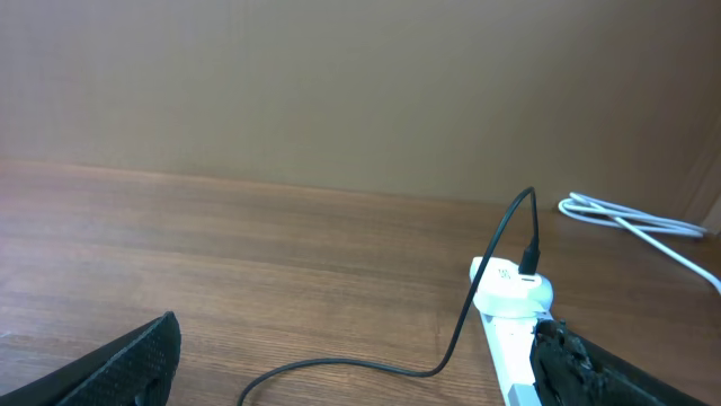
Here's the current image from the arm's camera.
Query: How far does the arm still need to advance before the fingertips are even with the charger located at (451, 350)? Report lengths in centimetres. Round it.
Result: About 18 centimetres.
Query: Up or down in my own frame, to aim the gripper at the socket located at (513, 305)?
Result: It's down.
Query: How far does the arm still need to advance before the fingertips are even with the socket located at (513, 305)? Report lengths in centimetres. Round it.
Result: About 19 centimetres.
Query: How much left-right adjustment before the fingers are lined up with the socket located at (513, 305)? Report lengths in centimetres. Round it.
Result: It comes to 14 centimetres to the right.
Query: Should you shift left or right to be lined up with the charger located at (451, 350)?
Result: Right, that's it.
